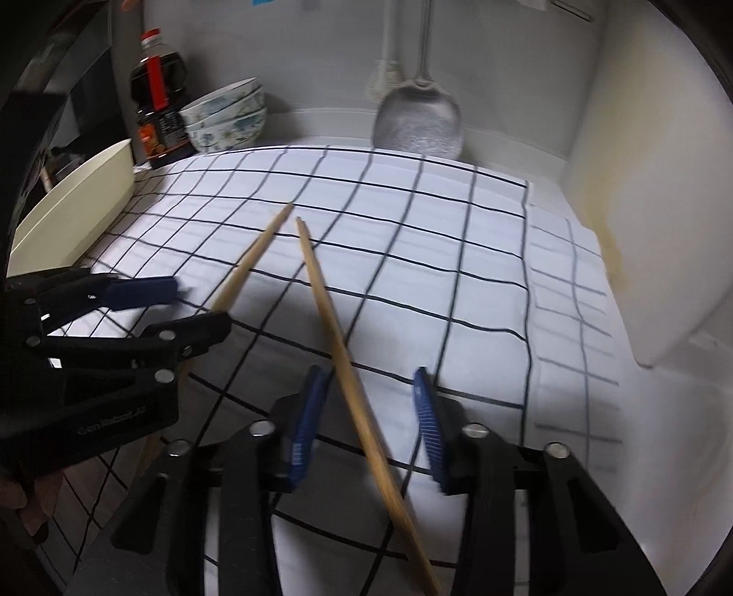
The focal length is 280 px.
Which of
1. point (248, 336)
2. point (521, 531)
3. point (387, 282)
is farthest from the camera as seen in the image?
point (387, 282)

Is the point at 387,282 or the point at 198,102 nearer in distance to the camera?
the point at 387,282

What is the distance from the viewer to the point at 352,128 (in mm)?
325

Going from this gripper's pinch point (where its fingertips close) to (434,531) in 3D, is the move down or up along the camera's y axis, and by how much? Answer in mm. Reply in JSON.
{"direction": "down", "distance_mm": 50}

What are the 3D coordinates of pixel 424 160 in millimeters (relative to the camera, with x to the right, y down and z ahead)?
(50, -134, 219)

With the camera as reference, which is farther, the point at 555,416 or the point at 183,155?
the point at 183,155

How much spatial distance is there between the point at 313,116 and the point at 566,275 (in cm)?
36.9

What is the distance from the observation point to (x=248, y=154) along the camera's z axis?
257 mm

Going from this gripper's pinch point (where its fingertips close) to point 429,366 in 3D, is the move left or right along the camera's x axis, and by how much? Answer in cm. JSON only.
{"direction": "right", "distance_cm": 2.8}

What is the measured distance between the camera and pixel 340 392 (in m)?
0.125

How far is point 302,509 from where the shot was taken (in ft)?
0.302

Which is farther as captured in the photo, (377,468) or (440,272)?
(440,272)

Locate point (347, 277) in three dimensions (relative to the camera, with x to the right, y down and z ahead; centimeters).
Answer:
(-1.2, -2.1, 16.6)

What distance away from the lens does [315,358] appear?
0.443 feet

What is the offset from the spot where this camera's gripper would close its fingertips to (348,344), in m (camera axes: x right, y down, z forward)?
(-0.011, -0.021, 0.010)

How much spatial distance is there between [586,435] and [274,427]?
148 millimetres

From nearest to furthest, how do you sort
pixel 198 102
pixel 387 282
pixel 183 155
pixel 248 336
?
pixel 248 336
pixel 387 282
pixel 198 102
pixel 183 155

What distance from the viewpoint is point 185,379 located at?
12.5 centimetres

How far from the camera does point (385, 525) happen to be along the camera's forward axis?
0.289ft

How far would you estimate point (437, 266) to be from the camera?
0.172 m

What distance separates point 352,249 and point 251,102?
0.270 metres

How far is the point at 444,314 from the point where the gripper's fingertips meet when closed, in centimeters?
5.7

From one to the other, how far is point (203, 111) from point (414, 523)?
416 mm

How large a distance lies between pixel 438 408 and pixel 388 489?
0.136ft

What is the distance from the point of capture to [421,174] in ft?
0.721

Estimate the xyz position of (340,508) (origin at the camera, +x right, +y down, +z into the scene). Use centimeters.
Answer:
(-1.1, 7.8, 9.3)

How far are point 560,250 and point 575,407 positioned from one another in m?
0.125
